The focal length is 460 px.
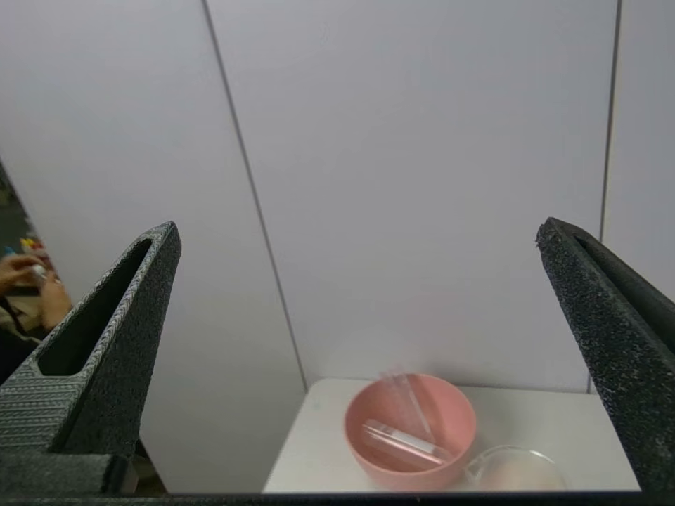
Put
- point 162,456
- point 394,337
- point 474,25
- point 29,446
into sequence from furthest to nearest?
point 162,456
point 394,337
point 474,25
point 29,446

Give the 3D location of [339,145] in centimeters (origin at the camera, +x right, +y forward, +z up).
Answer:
(0.2, 52.5, 12.5)

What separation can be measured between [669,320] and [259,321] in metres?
0.638

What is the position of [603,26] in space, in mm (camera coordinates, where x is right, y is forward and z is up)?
(240, 411, 205)

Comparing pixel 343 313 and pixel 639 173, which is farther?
pixel 343 313

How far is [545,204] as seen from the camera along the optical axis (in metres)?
0.501

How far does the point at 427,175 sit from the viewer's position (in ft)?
1.696

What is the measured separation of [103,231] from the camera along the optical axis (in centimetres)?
68.0

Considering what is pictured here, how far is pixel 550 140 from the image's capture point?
1.539 feet

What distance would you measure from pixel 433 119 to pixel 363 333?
31.3cm

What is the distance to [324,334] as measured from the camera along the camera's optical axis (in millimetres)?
670

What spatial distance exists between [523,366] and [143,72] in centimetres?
61.2

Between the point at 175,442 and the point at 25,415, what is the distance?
3.192 ft

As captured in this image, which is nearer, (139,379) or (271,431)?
(139,379)

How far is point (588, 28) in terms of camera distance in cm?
41.5

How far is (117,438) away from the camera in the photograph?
0.082 meters

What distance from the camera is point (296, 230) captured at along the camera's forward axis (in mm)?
595
